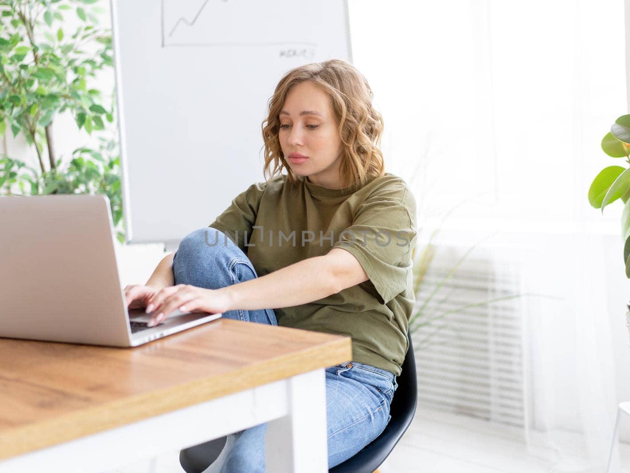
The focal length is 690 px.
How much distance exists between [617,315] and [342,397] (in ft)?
3.99

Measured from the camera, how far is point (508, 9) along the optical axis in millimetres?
2252

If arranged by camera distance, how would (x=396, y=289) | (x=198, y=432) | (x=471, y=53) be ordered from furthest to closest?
(x=471, y=53), (x=396, y=289), (x=198, y=432)

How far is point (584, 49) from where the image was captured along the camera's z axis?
1.95 m

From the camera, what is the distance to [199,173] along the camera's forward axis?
2118mm

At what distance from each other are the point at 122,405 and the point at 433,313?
1.98 metres

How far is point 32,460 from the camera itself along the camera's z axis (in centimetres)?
59

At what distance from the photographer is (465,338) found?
2428mm

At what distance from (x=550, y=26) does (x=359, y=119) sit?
0.98m

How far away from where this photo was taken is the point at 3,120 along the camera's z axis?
249 centimetres

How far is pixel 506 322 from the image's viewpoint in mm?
2293

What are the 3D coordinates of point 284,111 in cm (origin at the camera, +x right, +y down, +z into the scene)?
(-6, -26, 145)

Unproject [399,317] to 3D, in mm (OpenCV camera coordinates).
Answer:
(166, 159, 1356)

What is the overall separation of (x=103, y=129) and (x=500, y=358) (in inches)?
64.5

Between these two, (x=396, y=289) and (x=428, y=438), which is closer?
(x=396, y=289)

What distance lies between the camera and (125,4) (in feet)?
6.80

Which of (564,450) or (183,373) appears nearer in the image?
(183,373)

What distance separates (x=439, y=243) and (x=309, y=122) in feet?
3.82

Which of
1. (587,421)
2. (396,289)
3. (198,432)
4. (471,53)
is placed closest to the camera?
(198,432)

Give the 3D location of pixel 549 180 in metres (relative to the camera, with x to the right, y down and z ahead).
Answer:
(0.73, -0.18, 2.17)

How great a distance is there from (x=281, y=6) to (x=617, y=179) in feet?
3.84

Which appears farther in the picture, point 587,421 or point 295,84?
point 587,421

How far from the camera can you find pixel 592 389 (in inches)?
77.5
